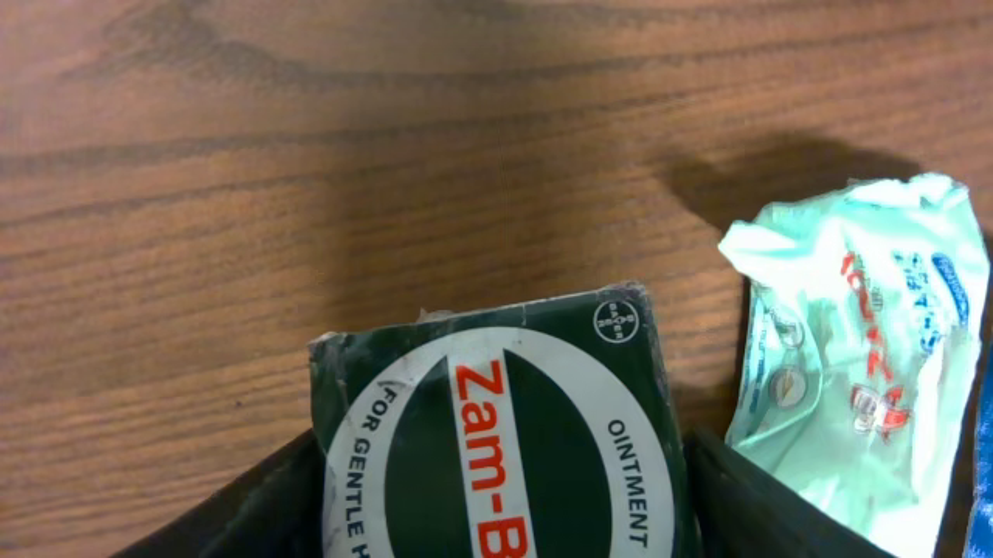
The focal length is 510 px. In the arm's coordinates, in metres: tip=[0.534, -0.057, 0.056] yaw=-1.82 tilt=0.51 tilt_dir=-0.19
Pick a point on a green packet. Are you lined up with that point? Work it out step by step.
Green packet: pixel (498, 433)
Spot straight below the gripper: (495, 457)
Offset right in the picture ≈ 0.002 m
Offset up in the picture ≈ 0.010 m
Picture right, in the arm's axes = (cos(yaw), sin(yaw)) = (cos(-1.82), sin(-1.82)) = (-0.247, -0.969)
Picture up, in the arm's axes = (-sin(yaw), cos(yaw)) = (0.969, -0.247)
Move = offset right · picture right + offset up · picture up = 0.002 · (-0.247, -0.969) + 0.010 · (0.969, -0.247) = (0.009, -0.004) m
Target = tip + move = (0.534, -0.057) + (0.009, -0.004) = (0.543, -0.061) m
Distance to move = √(0.009² + (-0.004)²) = 0.010 m
Lined up (within 0.02 m)? 0.010 < 0.02, so yes
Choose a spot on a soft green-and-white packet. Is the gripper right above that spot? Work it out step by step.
Soft green-and-white packet: pixel (863, 262)
Spot straight below the gripper: (495, 457)
Offset right in the picture ≈ 0.084 m
Offset up in the picture ≈ 0.040 m
Picture right, in the arm's axes = (cos(yaw), sin(yaw)) = (cos(-1.82), sin(-1.82)) = (-0.247, -0.969)
Picture up, in the arm's axes = (-sin(yaw), cos(yaw)) = (0.969, -0.247)
Move = offset right · picture right + offset up · picture up = 0.084 · (-0.247, -0.969) + 0.040 · (0.969, -0.247) = (0.018, -0.091) m
Target = tip + move = (0.534, -0.057) + (0.018, -0.091) = (0.552, -0.148) m
Distance to move = √(0.018² + (-0.091)²) = 0.093 m
Lined up (within 0.02 m)? 0.093 ≥ 0.02, so no
